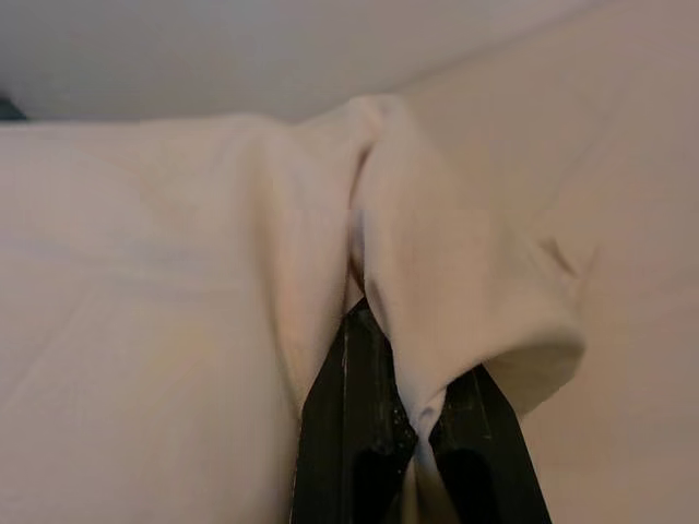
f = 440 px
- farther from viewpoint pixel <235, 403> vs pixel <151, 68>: pixel <151, 68>
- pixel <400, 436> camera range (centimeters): 7
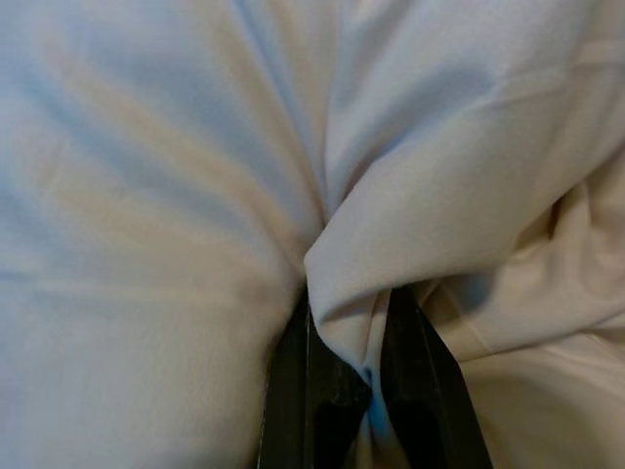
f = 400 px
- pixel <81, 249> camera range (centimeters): 8
